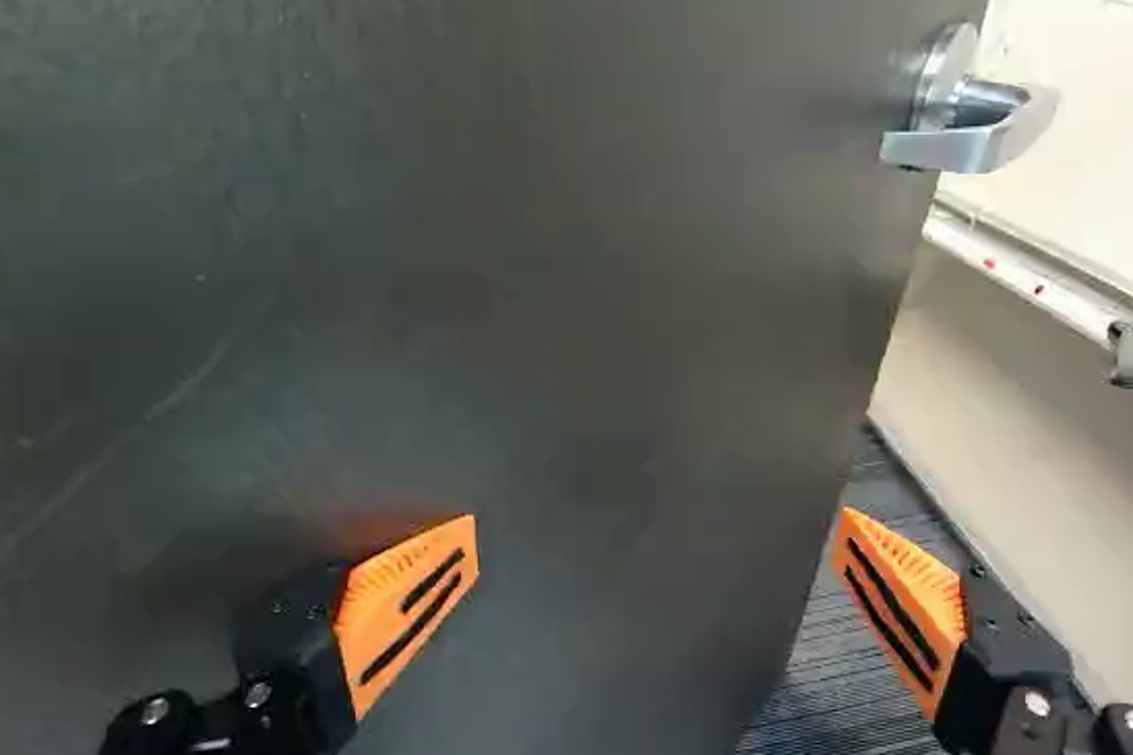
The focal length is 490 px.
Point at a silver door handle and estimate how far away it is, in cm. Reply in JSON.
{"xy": [981, 139], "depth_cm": 25.1}
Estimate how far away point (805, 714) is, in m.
0.925
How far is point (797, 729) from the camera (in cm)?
90.7
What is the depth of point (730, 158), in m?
0.206
